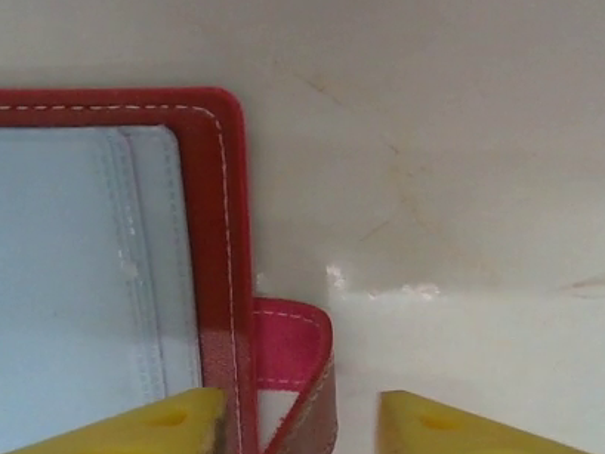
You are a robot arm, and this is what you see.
Quick one: depth of the spot at pixel (x=271, y=93)? -> The spot at pixel (x=271, y=93) sits about 10 cm away.
Is the spot at pixel (x=268, y=55) or the spot at pixel (x=514, y=397) the nearer one? -> The spot at pixel (x=268, y=55).
depth of the spot at pixel (x=496, y=330) -> Looks like 12 cm.
Say the depth of the spot at pixel (x=156, y=343). -> I'd say 11 cm.
